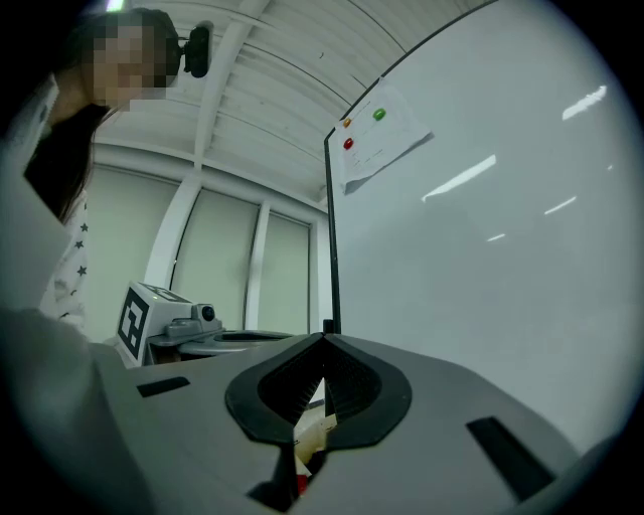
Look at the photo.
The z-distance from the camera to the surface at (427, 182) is 16 cm.
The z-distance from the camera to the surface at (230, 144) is 137 cm.
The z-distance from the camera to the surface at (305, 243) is 223 cm.
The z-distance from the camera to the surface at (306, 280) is 205 cm.
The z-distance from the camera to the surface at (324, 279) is 202 cm.
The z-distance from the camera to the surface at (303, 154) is 160 cm.
